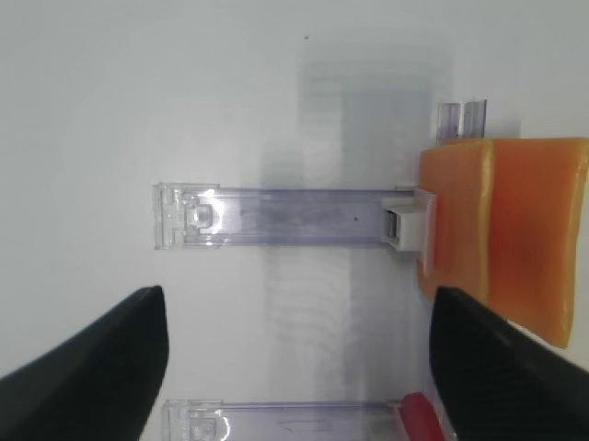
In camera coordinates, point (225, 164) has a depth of 271 mm.
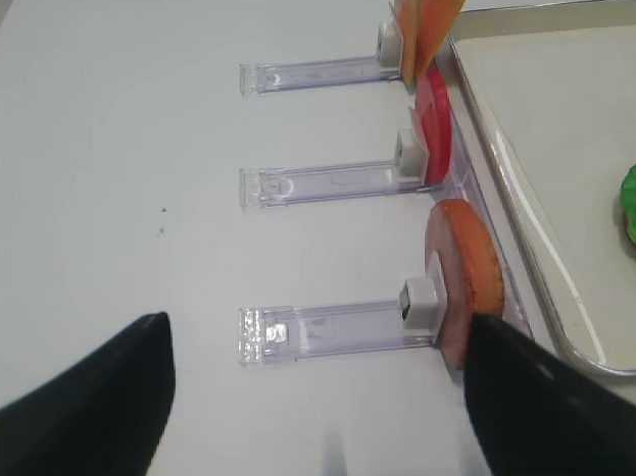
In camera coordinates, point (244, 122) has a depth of 449 mm.
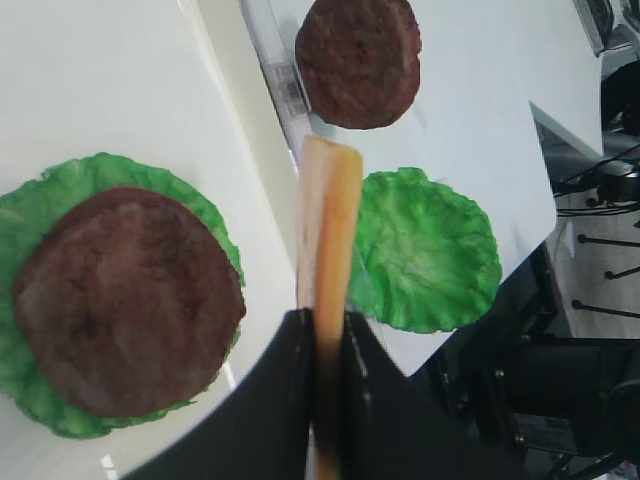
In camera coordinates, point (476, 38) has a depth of 537 mm.
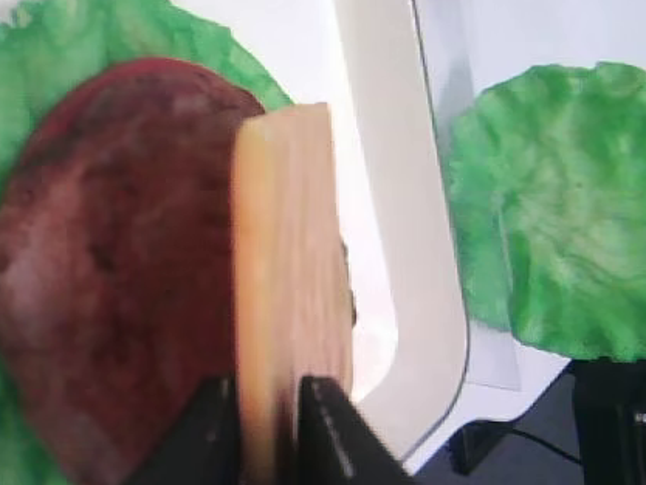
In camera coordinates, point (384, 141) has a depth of 253 mm.
